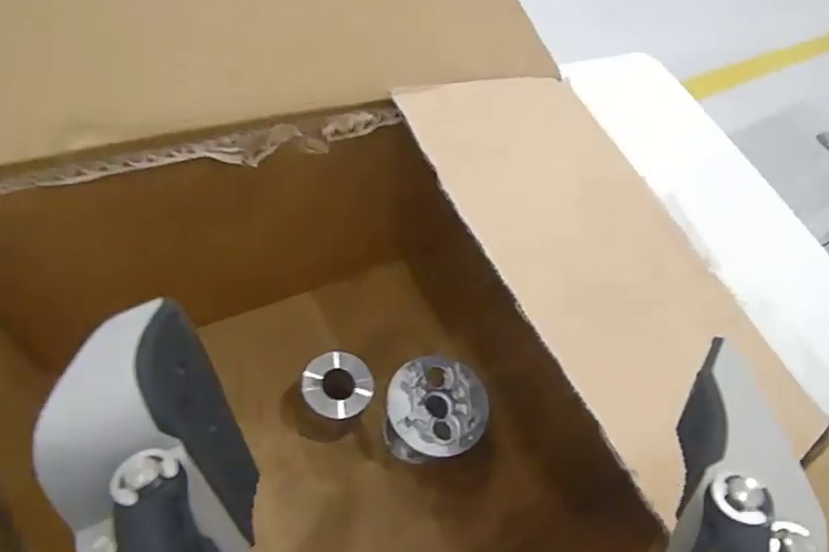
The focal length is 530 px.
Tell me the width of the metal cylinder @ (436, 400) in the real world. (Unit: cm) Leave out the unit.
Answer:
5.8
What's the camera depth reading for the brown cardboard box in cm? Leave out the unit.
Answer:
19.0
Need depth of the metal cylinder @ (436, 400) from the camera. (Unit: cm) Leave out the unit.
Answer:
29.6
